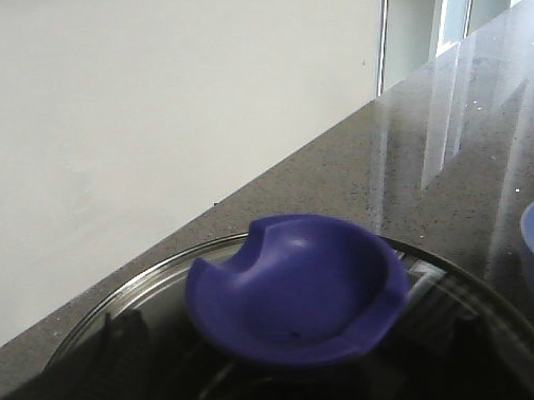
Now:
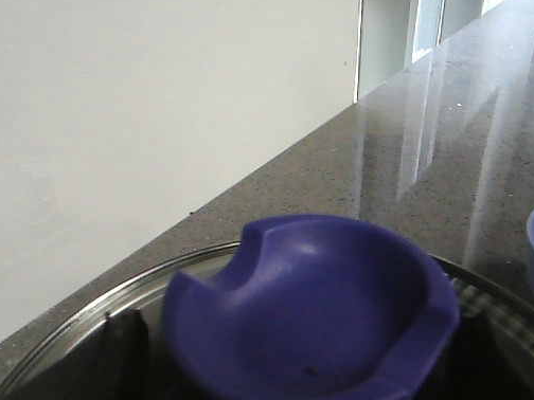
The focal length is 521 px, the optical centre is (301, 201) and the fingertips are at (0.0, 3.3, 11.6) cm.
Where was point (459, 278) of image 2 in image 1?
[442, 269]
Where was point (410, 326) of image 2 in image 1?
[370, 303]
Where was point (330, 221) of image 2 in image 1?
[318, 220]
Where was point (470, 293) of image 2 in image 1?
[451, 282]
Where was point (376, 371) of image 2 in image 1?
[340, 334]
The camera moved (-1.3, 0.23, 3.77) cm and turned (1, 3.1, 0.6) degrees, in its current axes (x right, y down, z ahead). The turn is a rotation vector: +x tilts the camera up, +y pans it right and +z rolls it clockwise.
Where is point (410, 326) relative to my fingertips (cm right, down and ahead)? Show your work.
In image 1: (370, 303)
Lens distortion: small
Without the rotation = (370, 303) rotated by (-1, -3.1, -0.6) degrees = (343, 311)
Parallax in x = 343 − 410 = -67 px
Pixels from centre = 343 − 301 = 42 px
Depth = (focal length × move right − pixels from centre × move ahead) ÷ parallax = (521 × (-1.3) − 42 × 3.77) ÷ (-67) = (-677.3 − 158.34) ÷ (-67) = -835.64 ÷ (-67) = 12.5 cm
Right of the camera = (x − centre x) × depth ÷ focal length = (410 − 301) × 12.5 ÷ 521 = 2.6 cm
Down from the camera = (y − centre y) × depth ÷ focal length = (326 − 201) × 12.5 ÷ 521 = 3.0 cm
From the fingertips = (right, down, depth) − fingertips = (2.6, 3.0, 12.5) − (0.0, 3.3, 11.6) = (2.6, -0.3, 0.9) cm
Would closing now pinch that exact spot? maybe
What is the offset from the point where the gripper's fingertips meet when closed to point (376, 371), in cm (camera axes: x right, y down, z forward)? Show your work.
In image 1: (340, 334)
Lens distortion: small
Without the rotation = (340, 334) rotated by (-1, -3.1, -0.6) degrees = (313, 343)
Parallax in x = 313 − 376 = -63 px
Pixels from centre = 313 − 301 = 12 px
Depth = (focal length × move right − pixels from centre × move ahead) ÷ parallax = (521 × (-1.3) − 12 × 3.77) ÷ (-63) = (-677.3 − 45.24) ÷ (-63) = -722.54 ÷ (-63) = 11.5 cm
Right of the camera = (x − centre x) × depth ÷ focal length = (376 − 301) × 11.5 ÷ 521 = 1.7 cm
Down from the camera = (y − centre y) × depth ÷ focal length = (371 − 201) × 11.5 ÷ 521 = 3.8 cm
From the fingertips = (right, down, depth) − fingertips = (1.7, 3.8, 11.5) − (0.0, 3.3, 11.6) = (1.7, 0.5, -0.1) cm
Would closing now pinch that exact spot? yes
